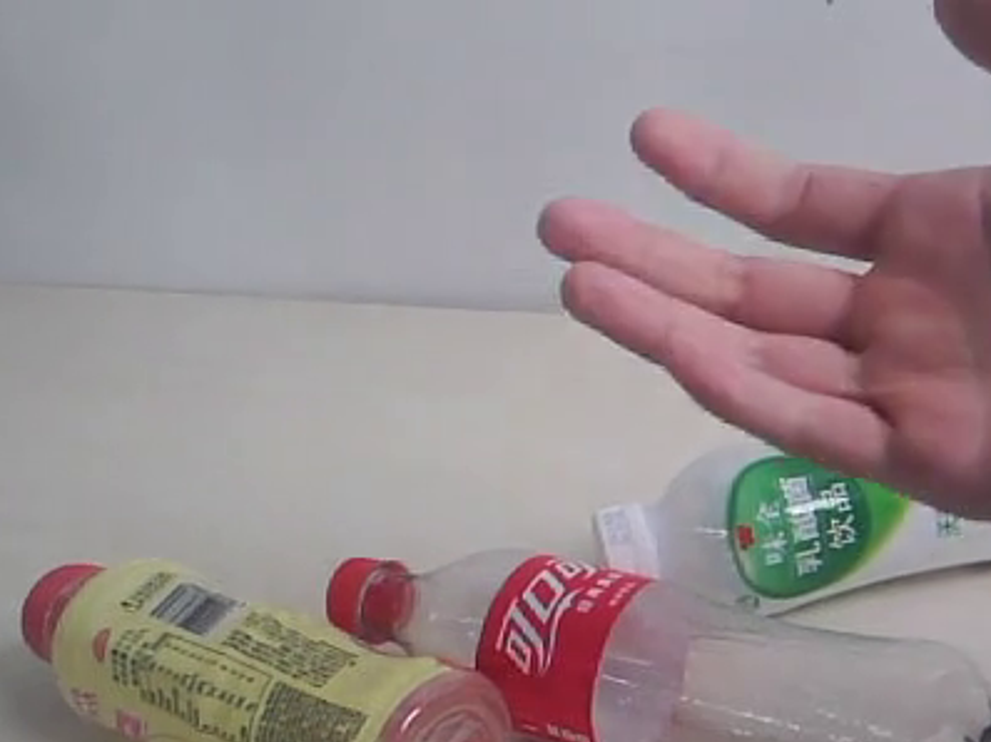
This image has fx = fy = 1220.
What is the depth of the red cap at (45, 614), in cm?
45.6
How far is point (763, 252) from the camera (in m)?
0.682
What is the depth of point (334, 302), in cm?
81.9
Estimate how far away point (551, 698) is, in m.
0.387
